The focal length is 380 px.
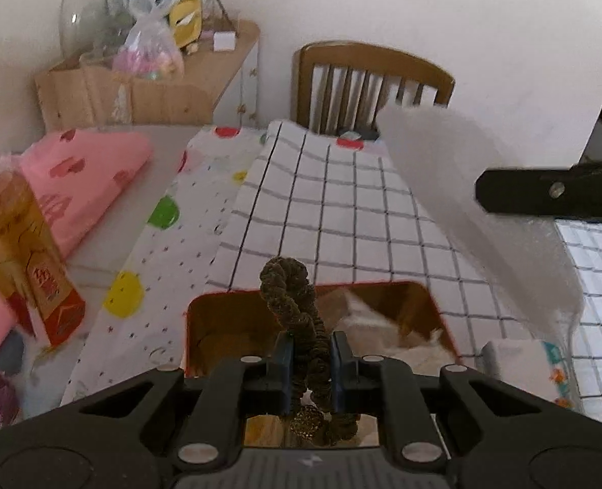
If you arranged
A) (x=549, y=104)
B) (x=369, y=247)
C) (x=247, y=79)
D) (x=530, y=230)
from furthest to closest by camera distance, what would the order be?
(x=549, y=104)
(x=247, y=79)
(x=369, y=247)
(x=530, y=230)

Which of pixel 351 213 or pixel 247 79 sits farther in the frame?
pixel 247 79

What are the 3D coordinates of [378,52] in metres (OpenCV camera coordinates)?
(0.217, -0.547, 0.972)

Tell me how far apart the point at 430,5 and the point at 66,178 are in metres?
1.058

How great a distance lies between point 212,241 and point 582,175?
348 millimetres

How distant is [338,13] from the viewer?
0.974 metres

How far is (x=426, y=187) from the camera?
13.9 cm

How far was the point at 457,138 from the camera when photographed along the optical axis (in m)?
0.138

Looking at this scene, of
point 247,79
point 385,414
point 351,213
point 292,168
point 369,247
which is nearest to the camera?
point 385,414

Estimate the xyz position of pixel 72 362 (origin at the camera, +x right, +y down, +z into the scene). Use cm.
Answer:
(-19.5, 9.9, 27.1)

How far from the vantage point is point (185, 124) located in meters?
0.584

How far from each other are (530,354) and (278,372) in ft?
0.966

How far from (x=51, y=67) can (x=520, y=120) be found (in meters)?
1.398

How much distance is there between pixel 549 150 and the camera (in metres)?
1.213

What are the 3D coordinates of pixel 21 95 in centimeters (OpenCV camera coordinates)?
(-49.4, -26.2, 49.8)

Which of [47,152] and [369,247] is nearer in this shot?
[369,247]

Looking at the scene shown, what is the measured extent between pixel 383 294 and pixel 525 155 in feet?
4.238

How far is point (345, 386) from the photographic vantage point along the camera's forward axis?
92 millimetres

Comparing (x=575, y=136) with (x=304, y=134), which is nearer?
(x=304, y=134)

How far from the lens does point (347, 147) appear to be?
55.3cm

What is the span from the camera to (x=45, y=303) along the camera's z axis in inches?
9.84

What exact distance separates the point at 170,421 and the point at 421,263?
355mm

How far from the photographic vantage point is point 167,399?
78 millimetres
